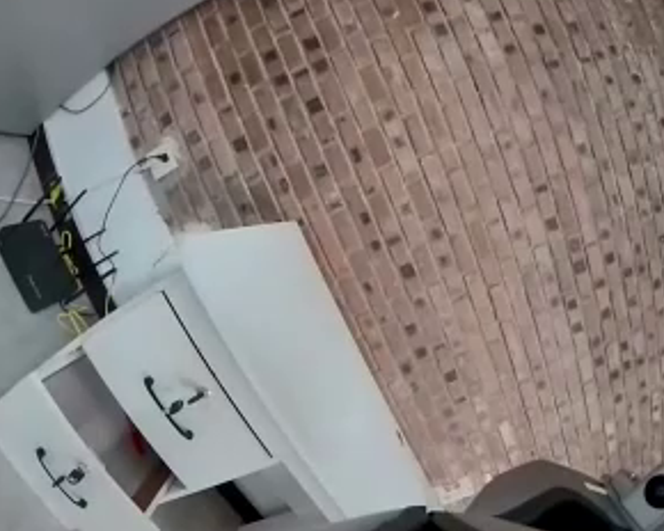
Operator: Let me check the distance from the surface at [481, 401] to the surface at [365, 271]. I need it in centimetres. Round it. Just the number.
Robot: 62
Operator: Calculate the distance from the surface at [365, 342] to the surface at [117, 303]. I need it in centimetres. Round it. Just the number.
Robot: 83
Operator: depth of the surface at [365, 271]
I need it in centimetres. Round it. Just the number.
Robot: 106
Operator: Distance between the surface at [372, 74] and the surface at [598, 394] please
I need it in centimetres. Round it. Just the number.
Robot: 139
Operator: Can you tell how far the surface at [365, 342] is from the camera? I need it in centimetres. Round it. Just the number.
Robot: 108
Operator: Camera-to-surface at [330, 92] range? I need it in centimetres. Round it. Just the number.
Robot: 100
